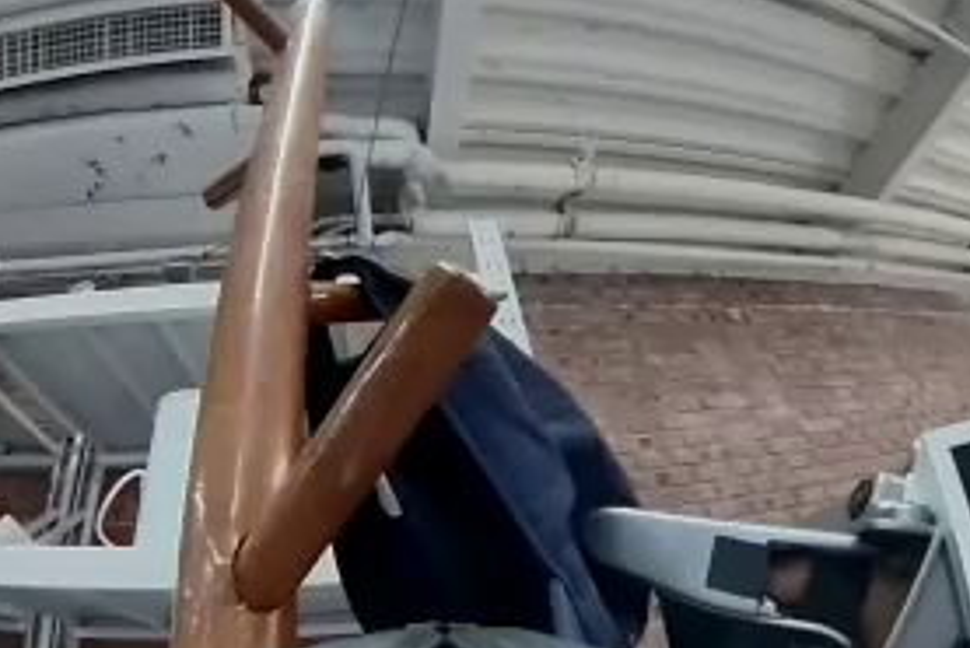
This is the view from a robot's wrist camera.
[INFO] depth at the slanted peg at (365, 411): 10.8 centimeters.
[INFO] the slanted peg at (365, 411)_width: 1.8 centimeters.
